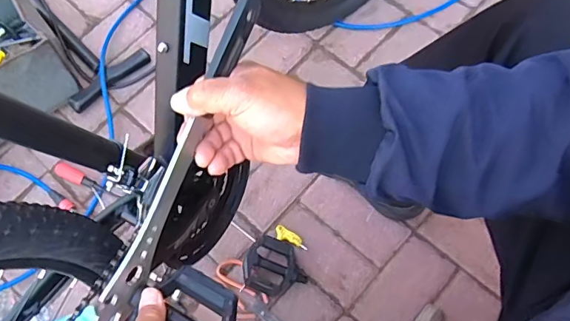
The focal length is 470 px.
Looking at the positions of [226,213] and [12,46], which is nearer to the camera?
[226,213]

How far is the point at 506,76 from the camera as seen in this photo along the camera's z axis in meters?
0.380

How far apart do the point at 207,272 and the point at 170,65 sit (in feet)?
1.516

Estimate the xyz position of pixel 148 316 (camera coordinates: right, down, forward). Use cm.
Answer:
(-11.7, 13.4, 38.3)

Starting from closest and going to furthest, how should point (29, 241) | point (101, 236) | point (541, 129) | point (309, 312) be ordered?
point (541, 129), point (29, 241), point (101, 236), point (309, 312)

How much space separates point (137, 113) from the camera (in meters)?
0.938

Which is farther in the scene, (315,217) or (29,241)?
(315,217)

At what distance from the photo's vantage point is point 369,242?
2.930 ft

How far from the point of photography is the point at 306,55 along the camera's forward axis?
1.029 meters

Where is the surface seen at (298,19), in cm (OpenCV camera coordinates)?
(2.3, -27.4, 92.8)

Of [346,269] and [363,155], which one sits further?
[346,269]

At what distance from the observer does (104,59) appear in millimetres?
963

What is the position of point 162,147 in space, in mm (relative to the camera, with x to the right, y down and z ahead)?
(-150, -16, 556)

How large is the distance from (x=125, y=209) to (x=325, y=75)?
59.2 cm

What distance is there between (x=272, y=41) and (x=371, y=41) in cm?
22.0

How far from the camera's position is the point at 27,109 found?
1.168 ft

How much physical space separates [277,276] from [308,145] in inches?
19.62

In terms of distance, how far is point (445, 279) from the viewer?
885mm

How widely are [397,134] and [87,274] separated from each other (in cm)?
36.5

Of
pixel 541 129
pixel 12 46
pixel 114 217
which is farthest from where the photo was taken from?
pixel 12 46

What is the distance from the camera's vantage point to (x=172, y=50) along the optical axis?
49.0 centimetres

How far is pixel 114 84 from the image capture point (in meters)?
0.940

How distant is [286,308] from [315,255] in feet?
0.363
